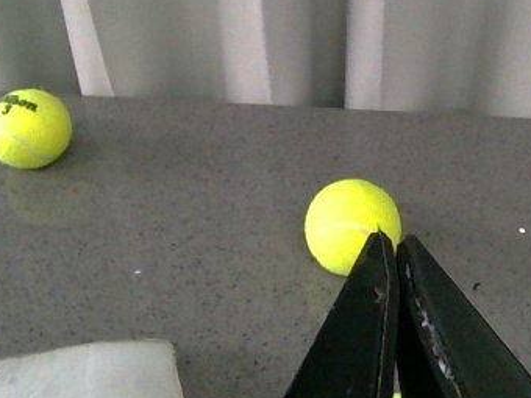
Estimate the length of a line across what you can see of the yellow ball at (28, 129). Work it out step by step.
True span: about 6.6 cm
Edges: (28, 89), (28, 167)
Span in pixels = 167 - 89 = 78 px
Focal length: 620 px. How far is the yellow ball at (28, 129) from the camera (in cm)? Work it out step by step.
Depth = focal length * true span / span in pixels = 620 * 6.6 / 78 = 52.5 cm
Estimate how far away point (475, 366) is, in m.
0.070
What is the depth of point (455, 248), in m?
0.468
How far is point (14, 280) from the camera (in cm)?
43.5
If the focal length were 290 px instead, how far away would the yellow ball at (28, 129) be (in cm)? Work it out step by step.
Depth = focal length * true span / span in pixels = 290 * 6.6 / 78 = 24.5 cm
